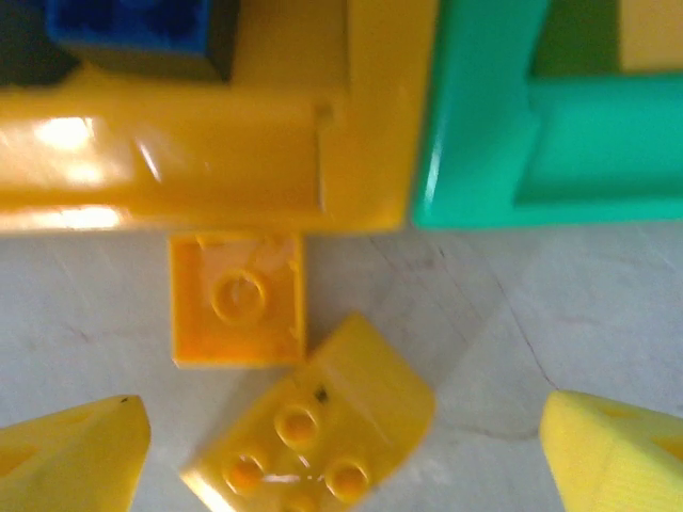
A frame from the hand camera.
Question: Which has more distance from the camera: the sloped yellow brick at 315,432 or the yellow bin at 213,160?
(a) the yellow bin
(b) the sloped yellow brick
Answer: (b) the sloped yellow brick

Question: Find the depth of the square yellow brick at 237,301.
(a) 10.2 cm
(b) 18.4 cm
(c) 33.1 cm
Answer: (a) 10.2 cm

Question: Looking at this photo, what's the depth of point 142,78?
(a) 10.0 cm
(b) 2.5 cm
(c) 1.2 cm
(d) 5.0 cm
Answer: (a) 10.0 cm

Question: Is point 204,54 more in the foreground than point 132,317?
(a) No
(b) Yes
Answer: (b) Yes

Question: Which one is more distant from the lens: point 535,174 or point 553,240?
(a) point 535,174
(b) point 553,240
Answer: (b) point 553,240

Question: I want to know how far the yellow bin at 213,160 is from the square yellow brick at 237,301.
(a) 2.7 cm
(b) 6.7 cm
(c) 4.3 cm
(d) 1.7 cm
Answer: (c) 4.3 cm

